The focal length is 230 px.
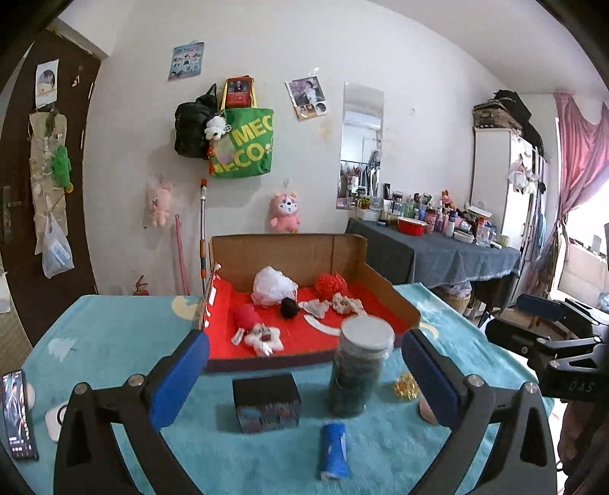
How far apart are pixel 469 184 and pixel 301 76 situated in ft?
5.441

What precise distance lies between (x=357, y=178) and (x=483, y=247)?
92.5 cm

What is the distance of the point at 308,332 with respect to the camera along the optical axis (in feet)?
1.361

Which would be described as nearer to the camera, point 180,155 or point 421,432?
point 421,432

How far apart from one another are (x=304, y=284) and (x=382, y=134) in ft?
4.305

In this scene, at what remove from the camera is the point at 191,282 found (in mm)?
1397

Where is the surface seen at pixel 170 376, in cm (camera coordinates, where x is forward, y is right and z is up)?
(6.9, -5.0, -4.2)

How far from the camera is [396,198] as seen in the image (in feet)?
4.134

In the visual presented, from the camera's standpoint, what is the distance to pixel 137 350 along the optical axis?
1.013ft

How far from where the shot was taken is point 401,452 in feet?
0.623

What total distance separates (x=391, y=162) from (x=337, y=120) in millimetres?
472

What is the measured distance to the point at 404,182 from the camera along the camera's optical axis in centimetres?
150.1

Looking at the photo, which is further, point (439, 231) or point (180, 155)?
point (439, 231)

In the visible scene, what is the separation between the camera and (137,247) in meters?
1.225

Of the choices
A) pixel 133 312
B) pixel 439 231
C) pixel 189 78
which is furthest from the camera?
pixel 439 231

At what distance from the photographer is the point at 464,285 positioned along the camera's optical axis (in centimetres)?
127.7

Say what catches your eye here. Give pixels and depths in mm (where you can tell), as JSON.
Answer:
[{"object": "blue roll", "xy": [334, 449], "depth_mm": 191}, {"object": "phone", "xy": [17, 415]}, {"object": "black box", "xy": [267, 400], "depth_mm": 204}]

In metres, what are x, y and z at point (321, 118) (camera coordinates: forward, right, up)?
(1.229, 0.100, 0.887)
